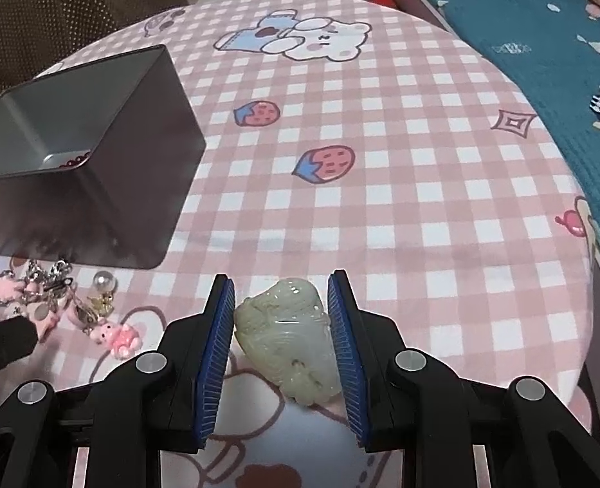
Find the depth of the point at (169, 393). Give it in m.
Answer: 0.072 metres, roughly.
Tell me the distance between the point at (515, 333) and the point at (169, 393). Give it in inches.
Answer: About 4.9 inches apart.
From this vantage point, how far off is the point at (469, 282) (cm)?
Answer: 15.0 centimetres from the camera.
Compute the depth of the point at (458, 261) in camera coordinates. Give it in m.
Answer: Close to 0.156 metres.
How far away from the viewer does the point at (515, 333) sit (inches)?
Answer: 5.2 inches from the camera.
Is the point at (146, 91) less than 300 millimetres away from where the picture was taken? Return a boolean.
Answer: True
